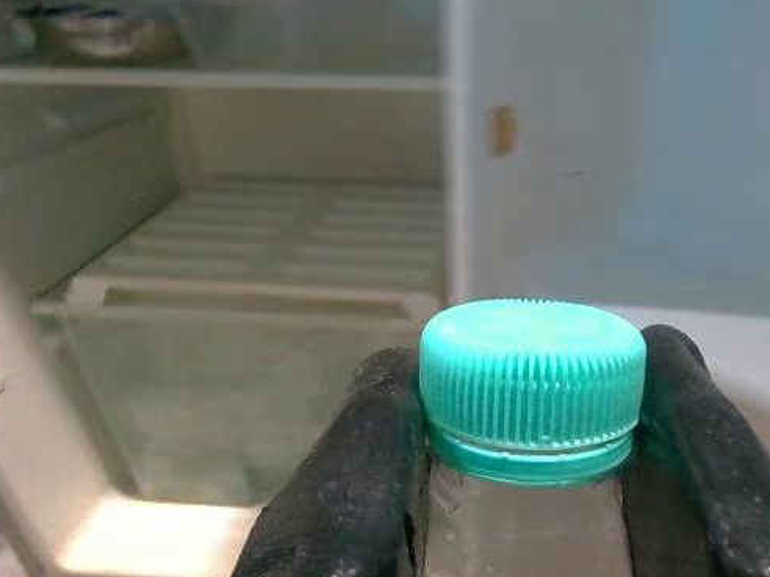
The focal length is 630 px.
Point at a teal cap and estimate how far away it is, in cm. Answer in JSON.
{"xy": [528, 380], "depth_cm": 7.2}
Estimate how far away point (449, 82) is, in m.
0.17
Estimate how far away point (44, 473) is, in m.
0.55
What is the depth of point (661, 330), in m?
0.09
